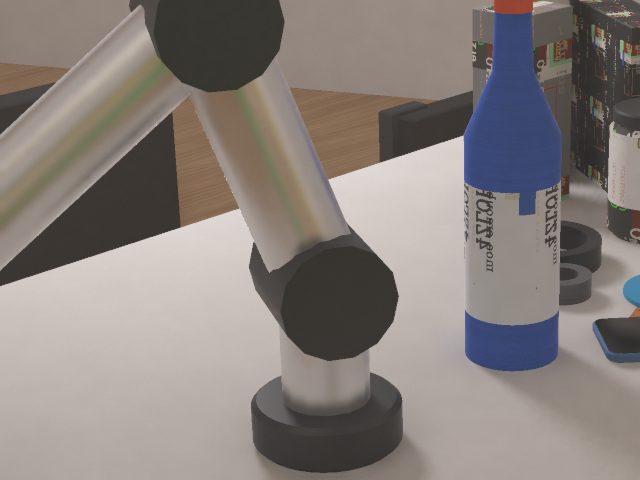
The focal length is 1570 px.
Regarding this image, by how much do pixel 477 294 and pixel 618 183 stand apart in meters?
0.319

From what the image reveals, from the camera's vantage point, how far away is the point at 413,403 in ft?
3.962

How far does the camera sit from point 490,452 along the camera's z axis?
1.128 m

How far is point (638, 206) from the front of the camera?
1.497m

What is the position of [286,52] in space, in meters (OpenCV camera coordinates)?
(-0.099, -0.554, 4.643)

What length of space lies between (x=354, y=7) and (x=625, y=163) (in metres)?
3.070

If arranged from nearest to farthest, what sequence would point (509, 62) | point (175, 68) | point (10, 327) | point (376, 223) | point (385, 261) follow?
point (175, 68)
point (509, 62)
point (10, 327)
point (385, 261)
point (376, 223)

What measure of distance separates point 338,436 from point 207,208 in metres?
2.581

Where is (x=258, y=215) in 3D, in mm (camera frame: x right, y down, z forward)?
(-42, -17, 1062)

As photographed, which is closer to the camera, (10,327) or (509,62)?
(509,62)

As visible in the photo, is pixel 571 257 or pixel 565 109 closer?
pixel 571 257

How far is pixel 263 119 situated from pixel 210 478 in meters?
0.262

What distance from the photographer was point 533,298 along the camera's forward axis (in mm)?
1236

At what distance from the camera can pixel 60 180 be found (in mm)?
1011

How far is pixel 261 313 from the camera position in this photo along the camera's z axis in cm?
138.8

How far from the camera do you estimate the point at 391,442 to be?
1123 millimetres

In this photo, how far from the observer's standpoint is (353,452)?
1103 mm
